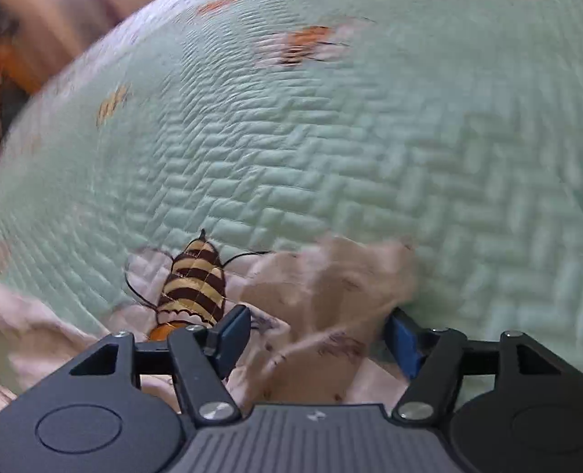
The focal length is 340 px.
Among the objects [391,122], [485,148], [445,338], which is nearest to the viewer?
[445,338]

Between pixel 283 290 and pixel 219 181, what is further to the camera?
pixel 219 181

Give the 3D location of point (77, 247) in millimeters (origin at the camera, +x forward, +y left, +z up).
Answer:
(281, 207, -10)

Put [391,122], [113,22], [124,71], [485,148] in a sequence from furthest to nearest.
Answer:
1. [113,22]
2. [124,71]
3. [391,122]
4. [485,148]

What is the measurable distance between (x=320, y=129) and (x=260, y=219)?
3.03 inches

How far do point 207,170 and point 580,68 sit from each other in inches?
12.09

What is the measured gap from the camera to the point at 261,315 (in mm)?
145

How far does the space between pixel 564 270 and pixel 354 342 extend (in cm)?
10.4

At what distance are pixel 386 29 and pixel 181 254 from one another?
270mm

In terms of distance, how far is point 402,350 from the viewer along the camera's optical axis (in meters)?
0.102

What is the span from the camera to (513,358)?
0.066 metres

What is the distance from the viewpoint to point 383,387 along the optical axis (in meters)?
0.121

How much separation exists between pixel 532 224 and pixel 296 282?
11.9 cm

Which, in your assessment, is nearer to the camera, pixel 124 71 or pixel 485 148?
pixel 485 148

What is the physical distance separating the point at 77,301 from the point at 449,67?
0.349m

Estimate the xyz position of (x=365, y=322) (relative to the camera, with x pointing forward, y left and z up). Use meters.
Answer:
(0.126, -0.028, -0.033)

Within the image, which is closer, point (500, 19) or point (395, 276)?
point (395, 276)

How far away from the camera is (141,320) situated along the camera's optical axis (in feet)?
0.654

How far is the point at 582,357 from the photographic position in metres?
0.097

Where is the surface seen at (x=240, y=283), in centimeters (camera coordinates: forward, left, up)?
(17.1, 2.6, -2.4)

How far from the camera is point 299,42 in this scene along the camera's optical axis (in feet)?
1.028

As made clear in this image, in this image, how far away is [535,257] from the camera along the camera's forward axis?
0.128m

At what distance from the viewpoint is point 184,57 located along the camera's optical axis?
0.425 m
